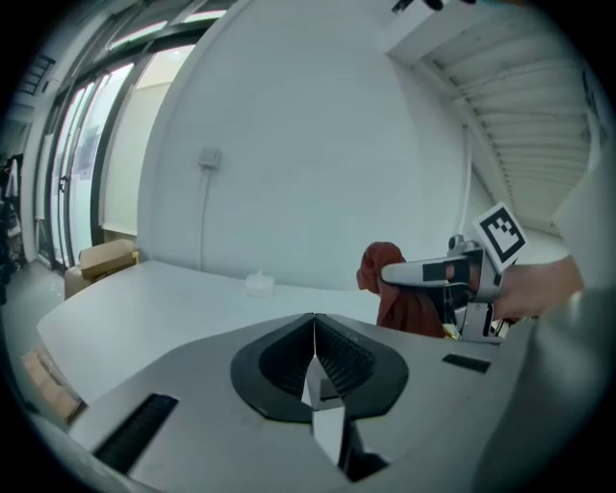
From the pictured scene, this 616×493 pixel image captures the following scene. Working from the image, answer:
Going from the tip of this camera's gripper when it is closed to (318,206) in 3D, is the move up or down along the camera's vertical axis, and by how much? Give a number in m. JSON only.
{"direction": "up", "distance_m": 0.229}

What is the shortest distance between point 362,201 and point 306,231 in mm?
323

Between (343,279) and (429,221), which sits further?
(429,221)

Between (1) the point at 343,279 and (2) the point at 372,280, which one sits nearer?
(2) the point at 372,280

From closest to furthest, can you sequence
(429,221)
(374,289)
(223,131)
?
(374,289) → (223,131) → (429,221)

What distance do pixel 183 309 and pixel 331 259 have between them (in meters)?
0.626

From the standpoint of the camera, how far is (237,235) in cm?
59.8

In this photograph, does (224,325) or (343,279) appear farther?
(343,279)

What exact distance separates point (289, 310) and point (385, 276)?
37.4cm

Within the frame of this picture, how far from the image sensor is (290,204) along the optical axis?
2.015 ft

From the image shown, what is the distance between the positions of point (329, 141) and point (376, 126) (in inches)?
12.57

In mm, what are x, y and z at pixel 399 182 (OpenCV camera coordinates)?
(526, -367, 729)

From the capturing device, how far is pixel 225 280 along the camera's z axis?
540 mm

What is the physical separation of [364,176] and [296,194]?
1.171 feet

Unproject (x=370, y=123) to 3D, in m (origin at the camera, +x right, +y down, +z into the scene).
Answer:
(0.323, -0.650, 0.608)

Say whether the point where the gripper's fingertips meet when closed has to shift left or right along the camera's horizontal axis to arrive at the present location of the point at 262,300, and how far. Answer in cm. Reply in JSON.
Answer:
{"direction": "left", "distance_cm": 17.3}

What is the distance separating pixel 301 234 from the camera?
65.2 cm

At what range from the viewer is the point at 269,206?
0.598m

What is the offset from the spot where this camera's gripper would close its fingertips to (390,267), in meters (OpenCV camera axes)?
(0.094, -0.026, 0.059)

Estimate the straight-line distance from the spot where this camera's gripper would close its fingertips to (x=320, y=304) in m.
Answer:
0.449

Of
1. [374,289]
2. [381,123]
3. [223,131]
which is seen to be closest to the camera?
[374,289]

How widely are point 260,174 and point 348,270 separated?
0.629 meters

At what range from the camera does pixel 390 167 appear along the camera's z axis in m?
0.692

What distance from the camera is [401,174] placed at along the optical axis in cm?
72.3

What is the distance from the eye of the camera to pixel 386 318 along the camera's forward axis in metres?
0.160

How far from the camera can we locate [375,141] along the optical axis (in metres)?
0.639

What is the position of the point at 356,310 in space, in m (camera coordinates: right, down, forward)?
(0.181, 0.251, 0.516)
